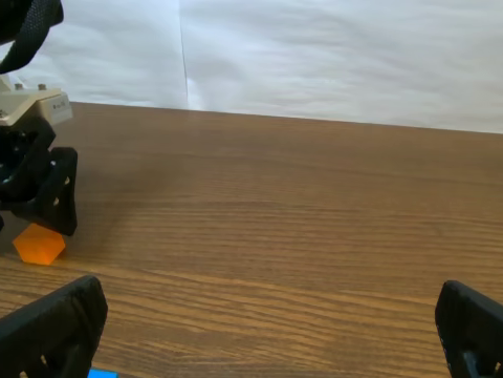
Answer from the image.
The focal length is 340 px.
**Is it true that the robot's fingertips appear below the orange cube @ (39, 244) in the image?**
yes

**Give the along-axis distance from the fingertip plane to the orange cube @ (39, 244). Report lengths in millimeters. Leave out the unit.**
174

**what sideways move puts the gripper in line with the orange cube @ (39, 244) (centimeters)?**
left 21.3

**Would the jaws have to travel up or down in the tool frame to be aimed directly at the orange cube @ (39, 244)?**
down

